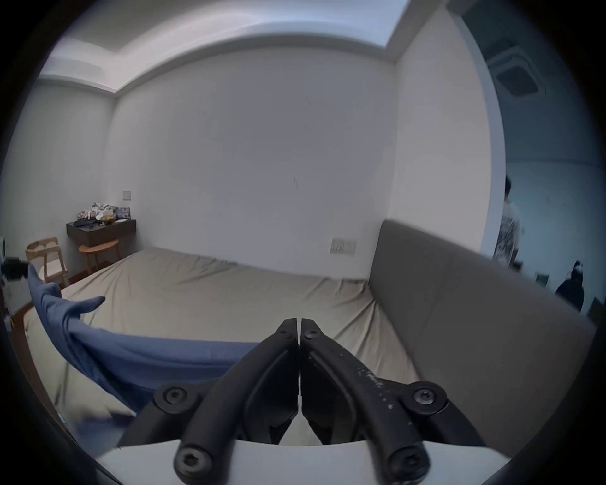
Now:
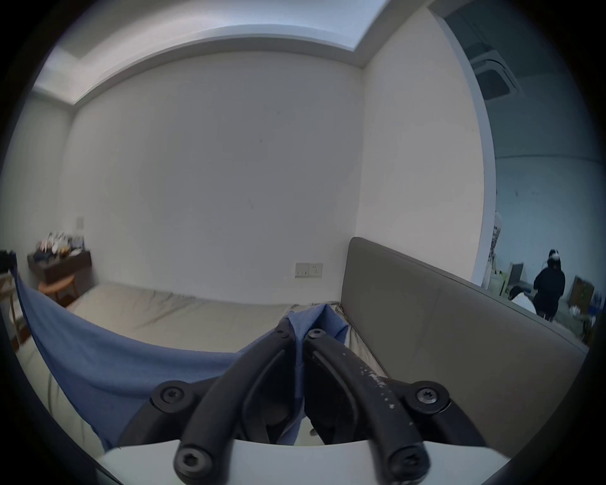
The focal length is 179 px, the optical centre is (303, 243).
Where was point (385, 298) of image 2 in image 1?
[408, 269]
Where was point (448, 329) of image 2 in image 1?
[457, 291]
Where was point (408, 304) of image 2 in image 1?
[426, 272]
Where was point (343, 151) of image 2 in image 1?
[379, 142]
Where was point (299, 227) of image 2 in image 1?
[337, 207]
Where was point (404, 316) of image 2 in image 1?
[422, 284]
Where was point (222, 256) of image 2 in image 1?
[266, 227]
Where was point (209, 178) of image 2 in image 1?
[259, 159]
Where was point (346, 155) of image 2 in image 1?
[381, 146]
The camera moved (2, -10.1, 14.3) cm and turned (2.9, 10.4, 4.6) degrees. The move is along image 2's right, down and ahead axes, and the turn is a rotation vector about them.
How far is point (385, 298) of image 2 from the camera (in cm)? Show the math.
In image 1: (408, 269)
Lens distortion: too large to triangulate
Depth by eye: about 68.4 cm
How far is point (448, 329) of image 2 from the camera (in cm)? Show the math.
In image 1: (457, 291)
Lens distortion: too large to triangulate
Depth by eye: about 34.9 cm
